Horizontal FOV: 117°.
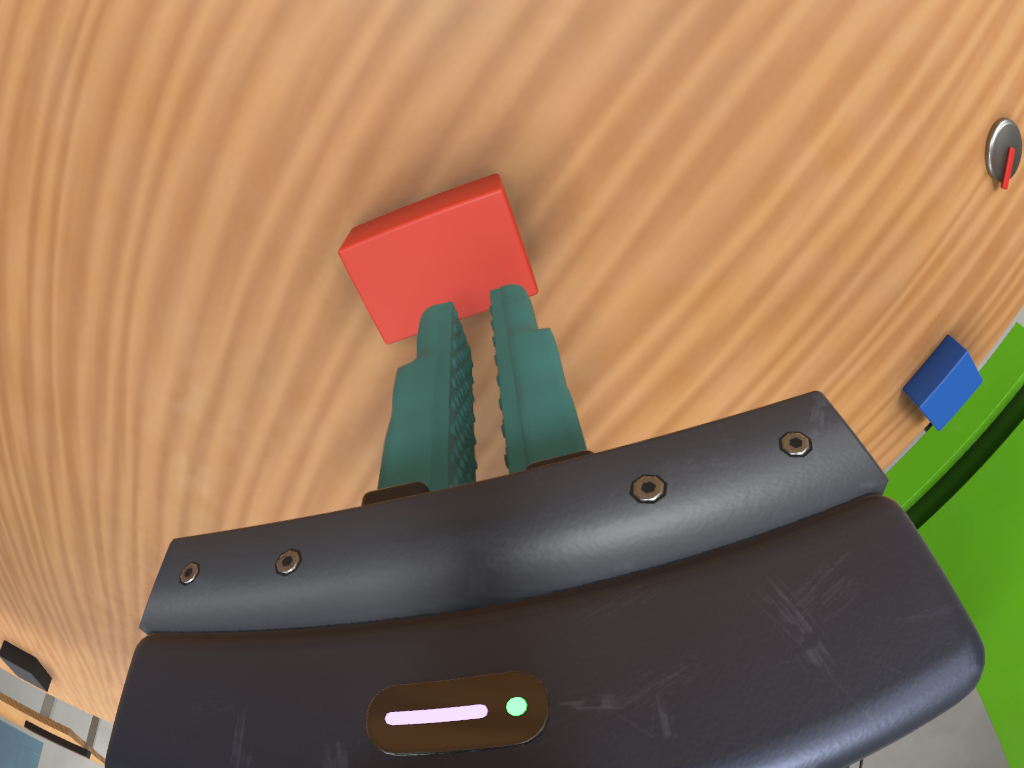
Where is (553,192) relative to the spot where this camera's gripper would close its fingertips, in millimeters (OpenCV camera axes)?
(30, -77, 87)

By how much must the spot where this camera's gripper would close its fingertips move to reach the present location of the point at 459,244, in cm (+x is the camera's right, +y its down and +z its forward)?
(-1.4, -4.3, 6.5)

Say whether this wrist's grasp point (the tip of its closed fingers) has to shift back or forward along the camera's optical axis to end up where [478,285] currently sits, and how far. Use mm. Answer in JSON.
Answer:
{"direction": "forward", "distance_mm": 78}

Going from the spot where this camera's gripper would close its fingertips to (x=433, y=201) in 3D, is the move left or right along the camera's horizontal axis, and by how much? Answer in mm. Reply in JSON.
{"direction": "left", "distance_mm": 27}

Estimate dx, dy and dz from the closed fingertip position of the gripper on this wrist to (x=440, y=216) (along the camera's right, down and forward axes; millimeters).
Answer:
(-21, -54, 56)

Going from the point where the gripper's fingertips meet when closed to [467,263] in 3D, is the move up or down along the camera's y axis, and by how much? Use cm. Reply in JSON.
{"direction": "up", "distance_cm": 3.6}

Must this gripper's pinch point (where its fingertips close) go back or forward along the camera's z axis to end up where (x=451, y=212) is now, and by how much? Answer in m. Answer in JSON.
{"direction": "forward", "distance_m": 0.056}

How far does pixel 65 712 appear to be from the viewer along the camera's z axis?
7.412ft

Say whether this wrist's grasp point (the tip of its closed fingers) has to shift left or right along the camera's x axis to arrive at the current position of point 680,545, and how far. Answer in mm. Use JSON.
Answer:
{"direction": "right", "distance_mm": 29}

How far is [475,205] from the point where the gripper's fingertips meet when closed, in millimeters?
80

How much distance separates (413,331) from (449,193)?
69 millimetres

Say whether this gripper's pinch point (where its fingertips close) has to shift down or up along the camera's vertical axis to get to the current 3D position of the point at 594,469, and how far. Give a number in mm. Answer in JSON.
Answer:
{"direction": "down", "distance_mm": 30}

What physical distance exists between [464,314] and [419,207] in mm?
55

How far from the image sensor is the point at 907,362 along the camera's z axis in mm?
326

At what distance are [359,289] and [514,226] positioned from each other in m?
0.077

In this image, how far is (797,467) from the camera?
0.181 feet

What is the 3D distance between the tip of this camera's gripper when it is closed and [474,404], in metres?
0.165

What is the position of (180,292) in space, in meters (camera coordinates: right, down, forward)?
(-0.194, -0.054, 0.247)

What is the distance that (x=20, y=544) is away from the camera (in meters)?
0.391

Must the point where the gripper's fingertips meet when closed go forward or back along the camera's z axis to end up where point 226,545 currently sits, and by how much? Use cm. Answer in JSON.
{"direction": "back", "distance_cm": 8.2}
